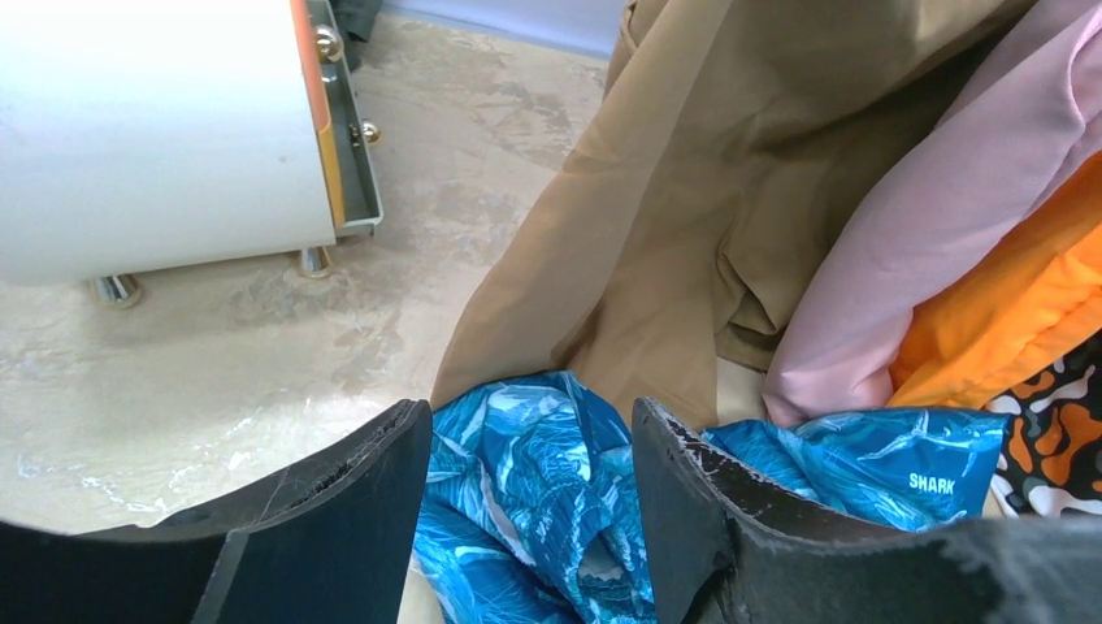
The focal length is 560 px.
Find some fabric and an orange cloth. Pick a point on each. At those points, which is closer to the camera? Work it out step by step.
Fabric: pixel (1015, 137), depth ≈ 21.9 cm
Orange cloth: pixel (1015, 315), depth ≈ 29.9 cm
Compare the depths: 21.9 < 29.9
Closer to the camera: fabric
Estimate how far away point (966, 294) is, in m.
0.331
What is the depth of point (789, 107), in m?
0.316
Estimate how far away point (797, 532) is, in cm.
6.4
